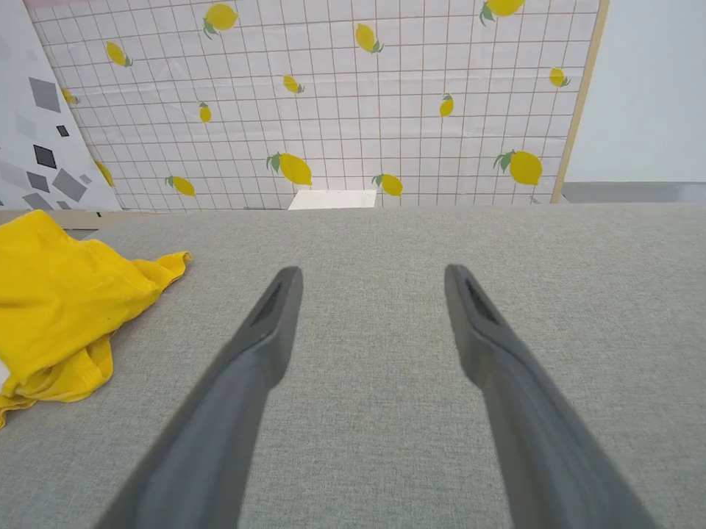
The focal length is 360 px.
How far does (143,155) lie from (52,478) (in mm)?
969

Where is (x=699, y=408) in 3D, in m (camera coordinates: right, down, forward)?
(0.214, 0.090, 0.211)

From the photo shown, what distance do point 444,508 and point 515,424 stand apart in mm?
157

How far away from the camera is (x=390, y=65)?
779 mm

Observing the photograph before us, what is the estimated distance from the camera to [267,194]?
1.019 metres

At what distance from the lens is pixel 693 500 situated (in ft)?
0.582

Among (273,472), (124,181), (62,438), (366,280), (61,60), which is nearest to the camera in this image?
(273,472)

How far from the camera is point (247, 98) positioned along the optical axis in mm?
858

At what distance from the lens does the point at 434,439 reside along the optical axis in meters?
0.213

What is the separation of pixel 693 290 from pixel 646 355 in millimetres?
102

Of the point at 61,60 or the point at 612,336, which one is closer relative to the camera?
the point at 612,336

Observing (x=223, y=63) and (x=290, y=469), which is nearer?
(x=290, y=469)

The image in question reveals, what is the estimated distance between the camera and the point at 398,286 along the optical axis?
31.8 cm

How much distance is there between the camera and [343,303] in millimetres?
308

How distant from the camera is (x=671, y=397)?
0.716 feet

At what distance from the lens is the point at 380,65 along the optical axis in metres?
0.781

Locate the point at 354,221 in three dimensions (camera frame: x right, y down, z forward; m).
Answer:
(0.003, -0.052, 0.425)

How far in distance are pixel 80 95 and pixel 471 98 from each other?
0.978 m

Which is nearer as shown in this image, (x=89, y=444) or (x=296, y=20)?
(x=89, y=444)

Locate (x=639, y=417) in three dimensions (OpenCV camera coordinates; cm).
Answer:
(17.3, 9.3, 21.1)

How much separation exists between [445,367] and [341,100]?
0.753 meters

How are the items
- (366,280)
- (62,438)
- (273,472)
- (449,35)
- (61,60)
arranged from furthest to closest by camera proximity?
(61,60), (449,35), (366,280), (62,438), (273,472)

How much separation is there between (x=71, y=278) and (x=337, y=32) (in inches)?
28.58
